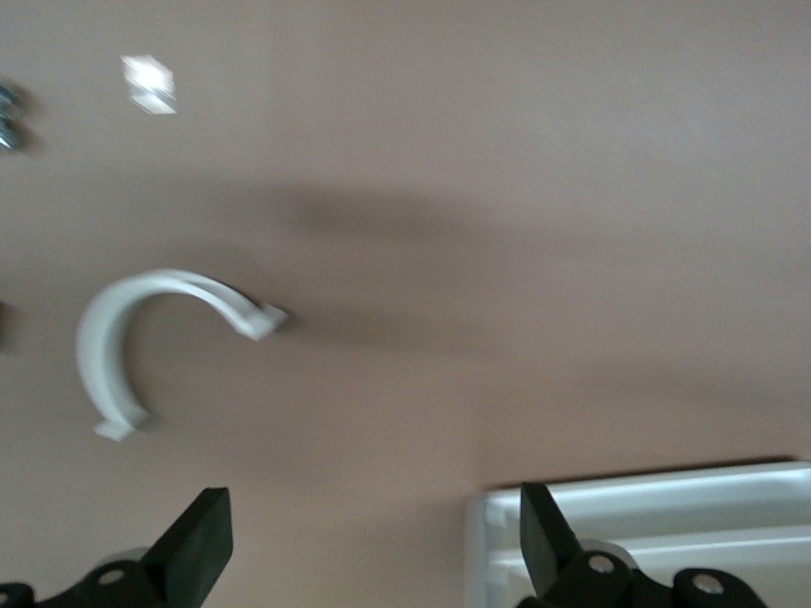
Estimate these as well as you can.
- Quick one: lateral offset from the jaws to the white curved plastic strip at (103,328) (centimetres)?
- 25.0 cm left
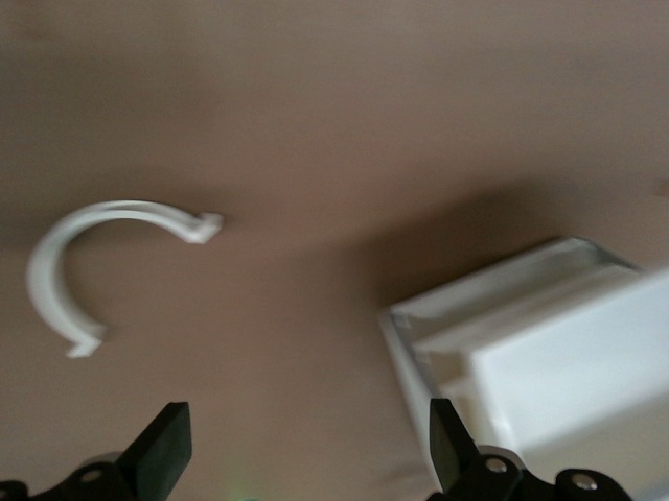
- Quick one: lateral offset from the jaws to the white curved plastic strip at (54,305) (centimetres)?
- 25.5 cm left
